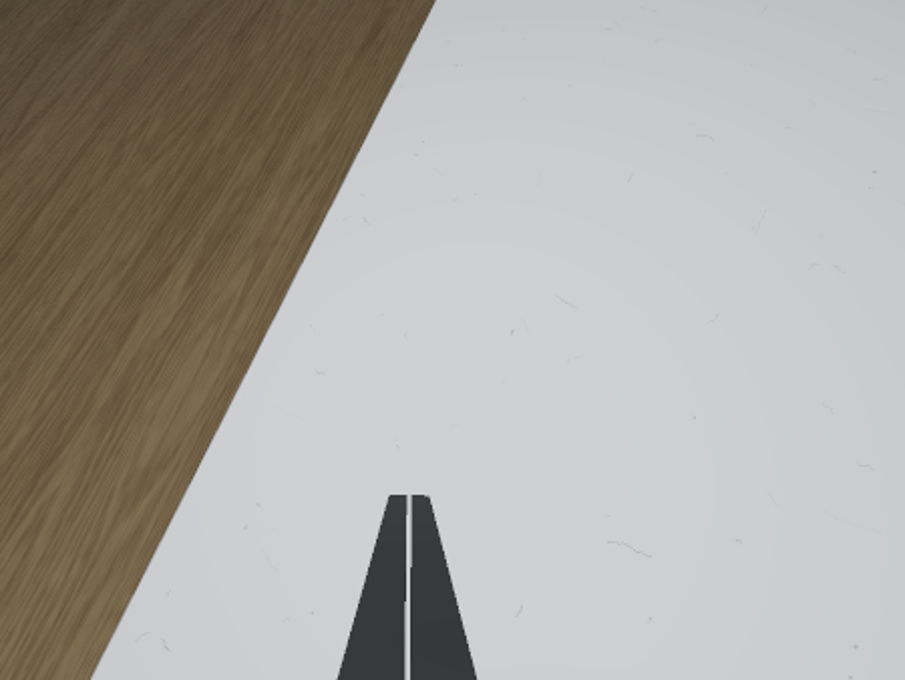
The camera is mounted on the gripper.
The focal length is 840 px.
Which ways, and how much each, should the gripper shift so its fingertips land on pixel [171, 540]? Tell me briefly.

The move is 112 mm to the left, 188 mm down and 213 mm forward.

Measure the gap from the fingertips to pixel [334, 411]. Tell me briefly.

My estimate: 304 mm.

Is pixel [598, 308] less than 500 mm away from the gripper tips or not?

yes

